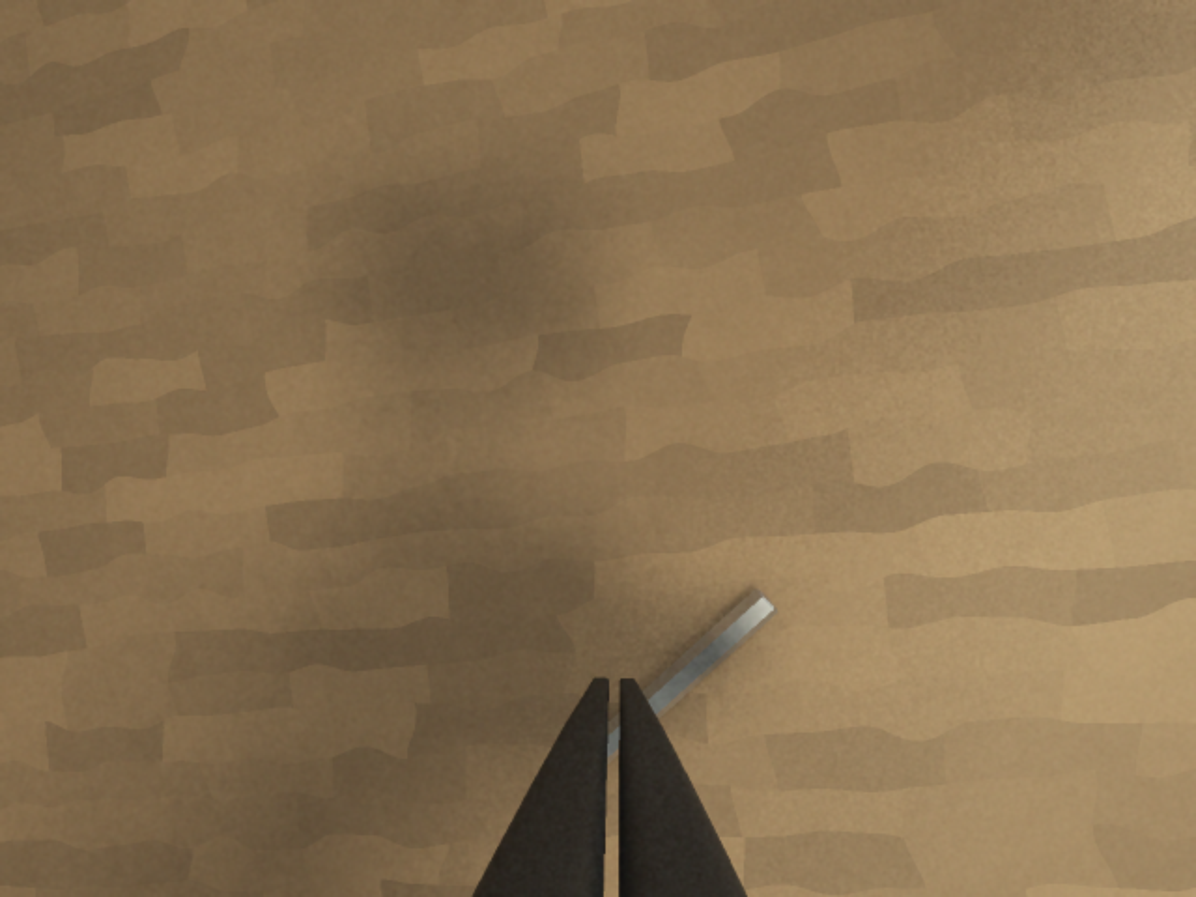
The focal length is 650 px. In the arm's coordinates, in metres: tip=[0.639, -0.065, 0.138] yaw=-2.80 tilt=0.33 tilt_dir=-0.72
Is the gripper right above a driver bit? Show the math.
Driver bit: at (701, 658)
Where the gripper would land: (648, 623)
Offset right in the picture ≈ 0.014 m
Offset up in the picture ≈ -0.006 m
Picture right, in the arm's axes = (cos(yaw), sin(yaw)) = (cos(-2.80), sin(-2.80)) = (-0.942, -0.335)
Picture up, in the arm's axes = (-sin(yaw), cos(yaw)) = (0.335, -0.942)
Move = offset right * picture right + offset up * picture up = 0.014 * (-0.942, -0.335) + (-0.006) * (0.335, -0.942) = (-0.015, 0.001) m
New position = tip + move = (0.639, -0.065) + (-0.015, 0.001) = (0.624, -0.064) m
Distance to move = sqrt((-0.015)^2 + 0.001^2) = 0.015 m
Lined up (within 0.02 m)? 0.015 < 0.02, so yes
